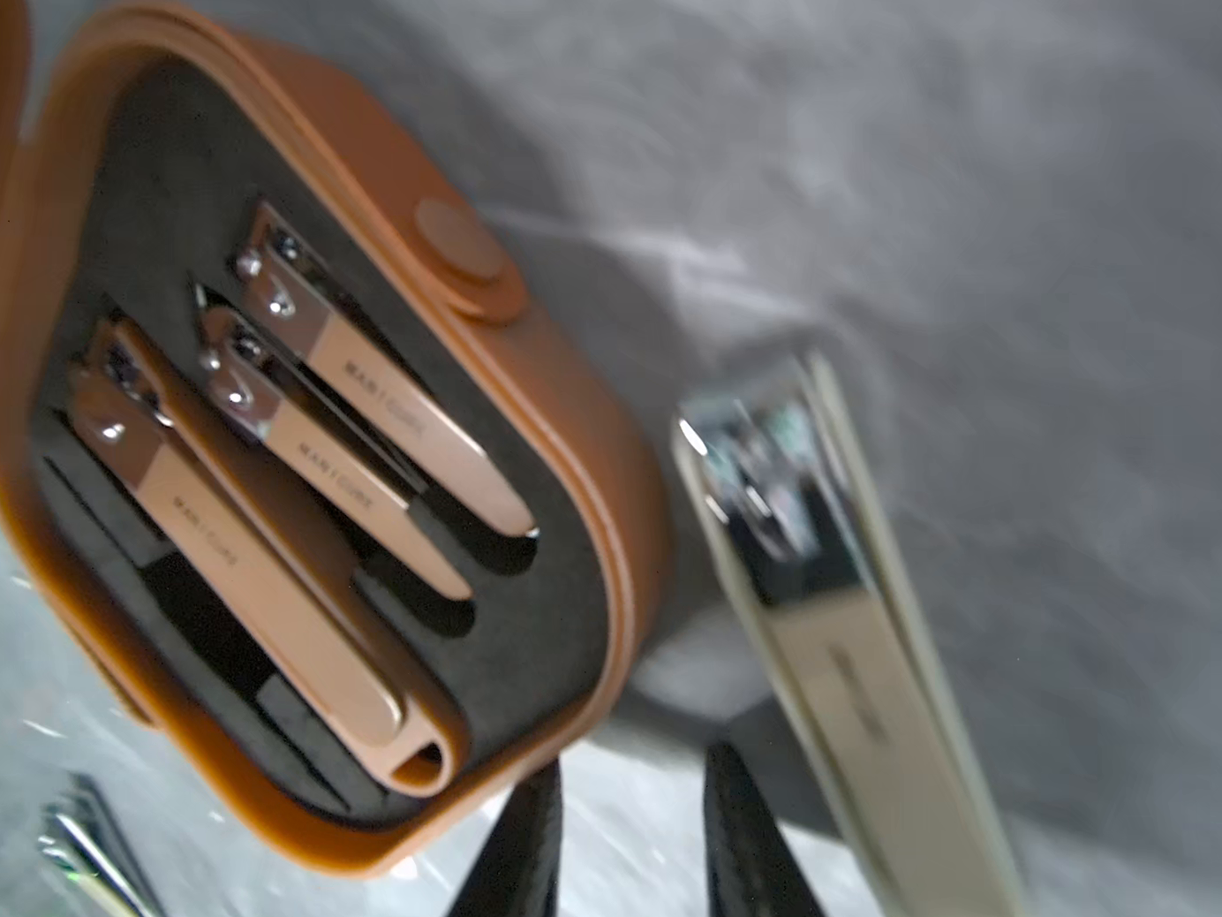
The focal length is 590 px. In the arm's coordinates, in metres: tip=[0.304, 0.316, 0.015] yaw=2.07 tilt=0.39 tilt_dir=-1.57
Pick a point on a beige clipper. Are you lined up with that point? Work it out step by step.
Beige clipper: at (843, 660)
Where the gripper would land: (614, 758)
Offset right in the picture ≈ 0.032 m
Offset up in the picture ≈ 0.032 m
Picture right, in the arm's axes = (cos(yaw), sin(yaw)) = (cos(2.07), sin(2.07)) = (-0.479, 0.878)
Picture up, in the arm's axes = (-sin(yaw), cos(yaw)) = (-0.878, -0.479)
Move = offset right · picture right + offset up · picture up = 0.032 · (-0.479, 0.878) + 0.032 · (-0.878, -0.479) = (-0.043, 0.013) m
Target = tip + move = (0.304, 0.316) + (-0.043, 0.013) = (0.261, 0.329) m
Length of the move = √((-0.043)² + 0.013²) = 0.045 m
Lined up (within 0.02 m)? 0.045 ≥ 0.02, so no
